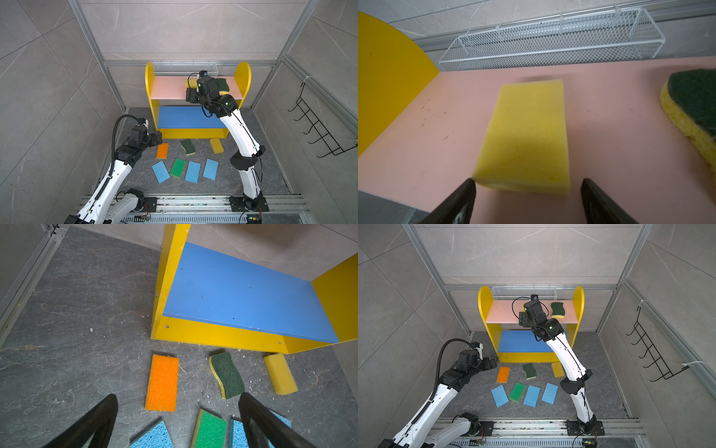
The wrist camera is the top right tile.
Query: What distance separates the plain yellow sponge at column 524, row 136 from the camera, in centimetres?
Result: The camera is 9.9 centimetres from the plain yellow sponge at column 524, row 136.
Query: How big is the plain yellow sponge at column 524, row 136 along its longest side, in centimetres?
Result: Somewhere around 9.6 centimetres.
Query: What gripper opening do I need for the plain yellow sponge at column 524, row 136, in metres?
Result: Somewhere near 0.066 metres.
